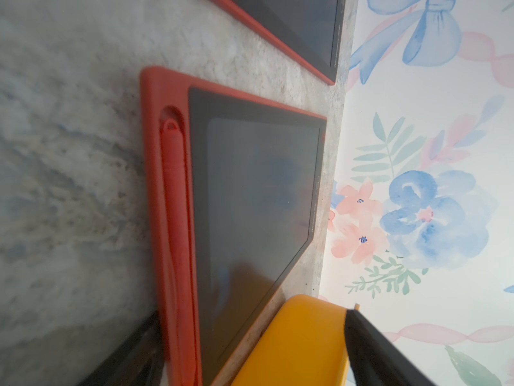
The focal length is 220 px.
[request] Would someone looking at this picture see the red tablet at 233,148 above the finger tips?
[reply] Yes.
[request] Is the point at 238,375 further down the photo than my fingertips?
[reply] Yes.
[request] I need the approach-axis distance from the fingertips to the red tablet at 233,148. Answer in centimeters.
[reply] 4.3 cm.
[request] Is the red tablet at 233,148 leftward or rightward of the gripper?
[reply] Left.
